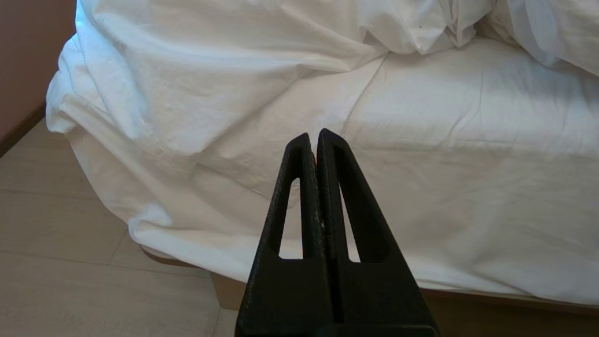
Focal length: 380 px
(1) Say whether the surface at (426, 84) sits closer to the lens than the surface at (180, 201) does.
Solution: Yes.
(2) Tell me if the surface at (481, 133) is farther away than the surface at (541, 273).
Solution: No.
(3) From the viewpoint of this shot, is the surface at (293, 39) under 0.7 m away?
Solution: Yes.
(4) depth of the surface at (95, 10)
[meters] Digits only.
Solution: 0.415
(5) Find the depth of the surface at (91, 311). [meters] Digits only.
Solution: 0.808
